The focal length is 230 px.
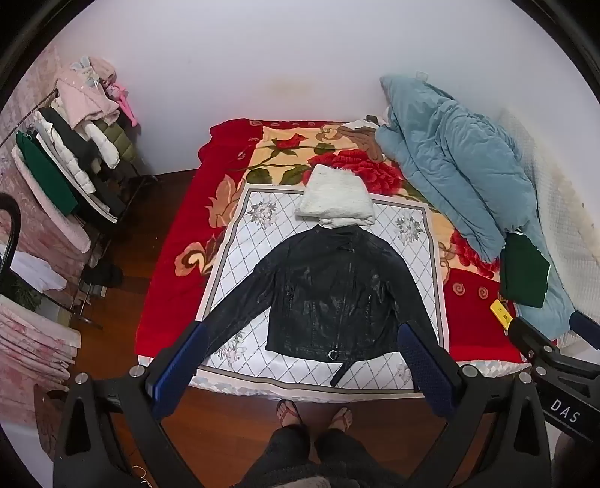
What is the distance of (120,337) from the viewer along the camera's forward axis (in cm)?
112.1

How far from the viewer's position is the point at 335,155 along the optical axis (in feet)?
3.77

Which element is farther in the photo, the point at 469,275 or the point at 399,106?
the point at 399,106

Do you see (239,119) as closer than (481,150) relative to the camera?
No

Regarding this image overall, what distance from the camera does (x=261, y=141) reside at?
4.075 ft

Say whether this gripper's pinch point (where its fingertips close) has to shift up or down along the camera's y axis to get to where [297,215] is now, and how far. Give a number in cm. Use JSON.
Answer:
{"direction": "up", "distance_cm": 19.6}

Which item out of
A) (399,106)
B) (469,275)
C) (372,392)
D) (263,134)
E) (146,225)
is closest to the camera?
(372,392)

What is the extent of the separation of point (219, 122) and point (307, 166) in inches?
33.29

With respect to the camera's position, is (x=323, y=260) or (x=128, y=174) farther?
(x=128, y=174)

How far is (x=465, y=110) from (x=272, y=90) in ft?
3.76

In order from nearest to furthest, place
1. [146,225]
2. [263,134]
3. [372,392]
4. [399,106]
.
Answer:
[372,392] < [399,106] < [263,134] < [146,225]

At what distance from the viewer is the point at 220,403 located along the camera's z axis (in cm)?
94.4

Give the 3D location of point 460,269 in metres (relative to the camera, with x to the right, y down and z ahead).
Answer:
(0.661, 0.063, 0.781)

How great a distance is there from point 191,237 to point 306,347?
653mm

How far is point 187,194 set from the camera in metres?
1.03

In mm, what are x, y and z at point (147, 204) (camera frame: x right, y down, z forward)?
(-1375, -448, 1687)

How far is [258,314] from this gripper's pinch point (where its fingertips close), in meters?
0.64

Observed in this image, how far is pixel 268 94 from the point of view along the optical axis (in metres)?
1.21

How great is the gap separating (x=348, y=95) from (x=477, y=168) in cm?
90.0

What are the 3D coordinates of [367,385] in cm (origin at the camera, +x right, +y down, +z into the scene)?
(20.9, 41.0, 61.3)

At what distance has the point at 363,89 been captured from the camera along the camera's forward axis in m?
1.11

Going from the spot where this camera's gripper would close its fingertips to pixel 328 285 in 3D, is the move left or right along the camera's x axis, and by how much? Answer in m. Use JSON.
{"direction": "right", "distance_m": 0.095}

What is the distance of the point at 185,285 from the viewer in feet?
2.59

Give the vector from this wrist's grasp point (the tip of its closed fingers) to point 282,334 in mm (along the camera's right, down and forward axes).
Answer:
(-56, 214, 553)

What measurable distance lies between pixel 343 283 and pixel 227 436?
0.98 metres

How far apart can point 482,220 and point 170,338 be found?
1.34 m

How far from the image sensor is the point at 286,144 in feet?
4.00
